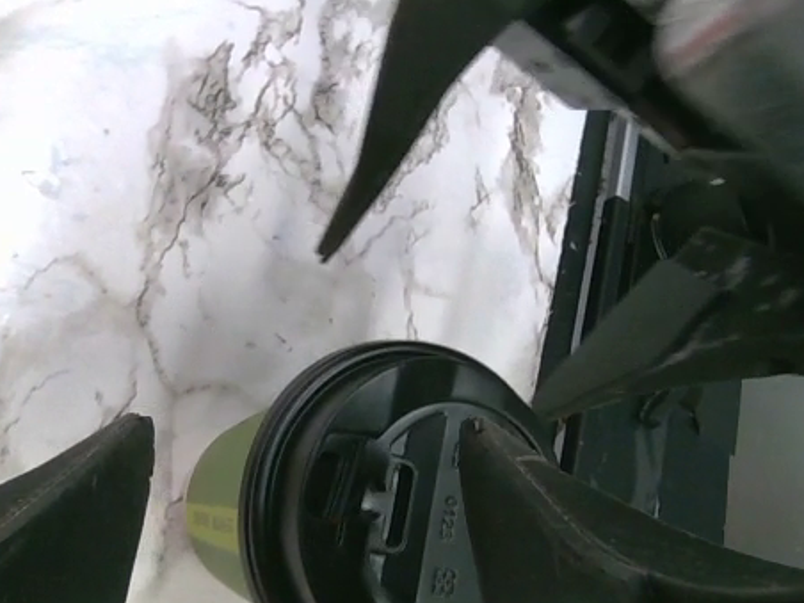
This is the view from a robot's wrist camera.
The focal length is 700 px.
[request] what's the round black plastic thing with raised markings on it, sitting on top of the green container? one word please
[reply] lid
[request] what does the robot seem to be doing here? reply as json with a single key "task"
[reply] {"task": "reaching for or handling a cup with a black lid"}
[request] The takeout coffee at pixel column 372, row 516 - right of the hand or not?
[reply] yes
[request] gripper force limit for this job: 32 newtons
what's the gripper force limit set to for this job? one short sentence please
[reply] the gripper force limit is 32 newtons.
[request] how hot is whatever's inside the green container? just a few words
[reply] can't tell from a photo
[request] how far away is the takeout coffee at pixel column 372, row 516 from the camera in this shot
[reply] about 16.1 cm
